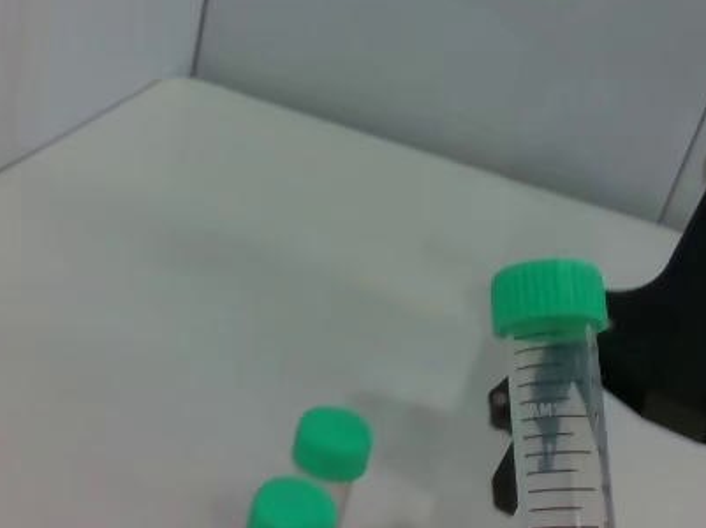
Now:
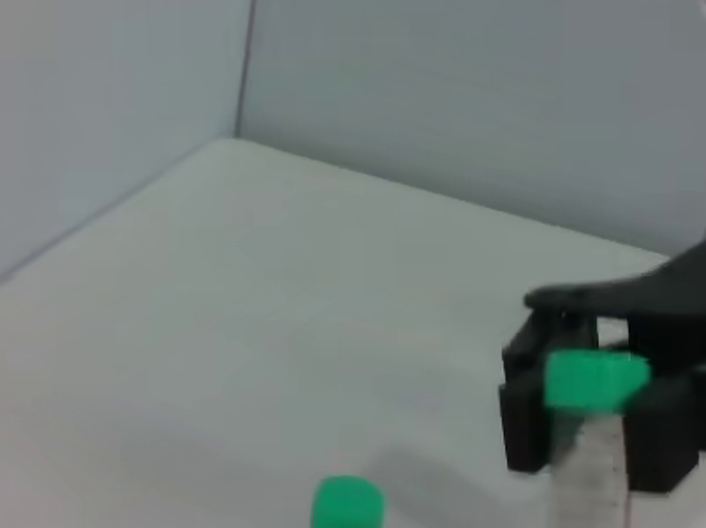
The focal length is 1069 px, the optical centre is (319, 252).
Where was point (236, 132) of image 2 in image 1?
[193, 72]
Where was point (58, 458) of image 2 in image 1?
[6, 390]
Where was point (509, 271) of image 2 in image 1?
[475, 225]
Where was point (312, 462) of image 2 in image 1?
[275, 405]
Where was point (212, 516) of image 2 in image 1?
[169, 456]
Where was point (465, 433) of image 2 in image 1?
[432, 383]
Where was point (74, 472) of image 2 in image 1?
[23, 405]
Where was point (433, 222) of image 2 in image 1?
[399, 173]
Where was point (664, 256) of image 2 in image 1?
[628, 218]
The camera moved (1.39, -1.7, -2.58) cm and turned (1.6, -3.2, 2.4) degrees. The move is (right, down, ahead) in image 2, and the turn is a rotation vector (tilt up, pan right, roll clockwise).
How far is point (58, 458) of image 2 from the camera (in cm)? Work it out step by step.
In image 1: (6, 390)
Lens distortion: small
Corrected for the turn = (6, 390) rotated by (-1.6, 3.2, -2.4) degrees = (75, 430)
Parallax in y = 430 - 458 = -28 px
Pixels from centre = 430 - 252 = 178 px
Depth = (focal length * move down - pixels from centre * move ahead) / parallax = (1069 * (-1.7) - 178 * (-2.58)) / (-28) = (-1817.3 - (-459.24)) / (-28) = -1358.06 / (-28) = 48.5 cm
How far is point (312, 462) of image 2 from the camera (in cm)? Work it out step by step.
In image 1: (275, 405)
Lens distortion: small
Corrected for the turn = (275, 405) rotated by (-1.6, 3.2, -2.4) degrees = (342, 436)
Parallax in x = 342 - 312 = 30 px
Pixels from centre = 342 - 319 = 23 px
Depth = (focal length * move right - pixels from centre * move ahead) / parallax = (1069 * 1.39 - 23 * (-2.58)) / 30 = (1485.91 - (-59.34)) / 30 = 1545.25 / 30 = 51.5 cm
